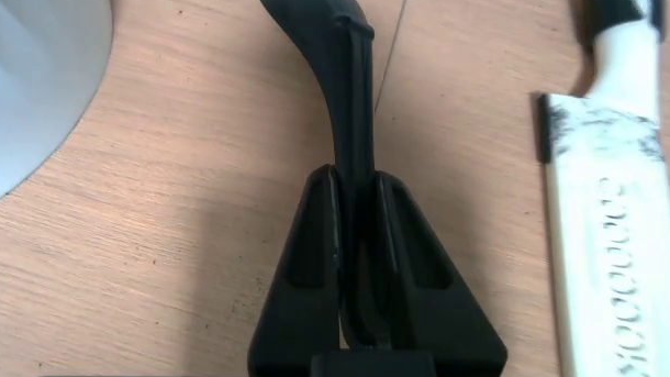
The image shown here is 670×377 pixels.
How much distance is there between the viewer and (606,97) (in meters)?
0.16

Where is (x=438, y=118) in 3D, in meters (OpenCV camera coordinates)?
(0.048, -0.033, 0.168)

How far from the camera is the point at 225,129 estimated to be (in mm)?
157

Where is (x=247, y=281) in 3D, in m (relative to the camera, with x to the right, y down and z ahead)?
(-0.034, 0.036, 0.138)

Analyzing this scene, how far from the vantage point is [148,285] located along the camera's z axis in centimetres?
13.3

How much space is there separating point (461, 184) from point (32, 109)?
16.9 centimetres

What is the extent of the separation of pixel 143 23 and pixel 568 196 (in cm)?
19.8

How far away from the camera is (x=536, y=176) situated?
158 millimetres

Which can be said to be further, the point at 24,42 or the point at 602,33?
the point at 602,33

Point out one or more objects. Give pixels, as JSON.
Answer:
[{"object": "black utensil", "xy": [333, 69]}, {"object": "white-handled knife", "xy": [605, 223]}]

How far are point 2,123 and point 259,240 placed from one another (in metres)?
0.10

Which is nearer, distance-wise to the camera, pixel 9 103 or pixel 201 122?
pixel 9 103

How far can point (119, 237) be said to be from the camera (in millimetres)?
138

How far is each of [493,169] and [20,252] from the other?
0.19 meters

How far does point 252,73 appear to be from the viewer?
6.47 inches

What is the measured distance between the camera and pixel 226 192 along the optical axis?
0.15 meters

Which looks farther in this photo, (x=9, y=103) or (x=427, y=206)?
(x=427, y=206)

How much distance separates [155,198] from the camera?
5.74 inches
